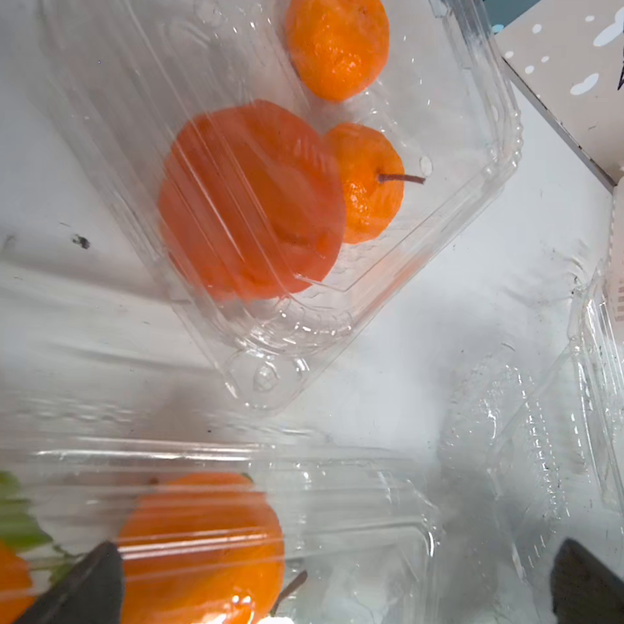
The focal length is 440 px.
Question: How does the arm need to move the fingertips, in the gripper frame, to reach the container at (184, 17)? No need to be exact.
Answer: 7 cm left / 11 cm up / 19 cm forward

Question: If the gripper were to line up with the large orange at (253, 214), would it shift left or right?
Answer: Left

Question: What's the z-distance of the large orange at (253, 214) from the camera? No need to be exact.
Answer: 16 cm

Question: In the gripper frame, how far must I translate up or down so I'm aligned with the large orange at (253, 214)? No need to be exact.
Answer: 5 cm up

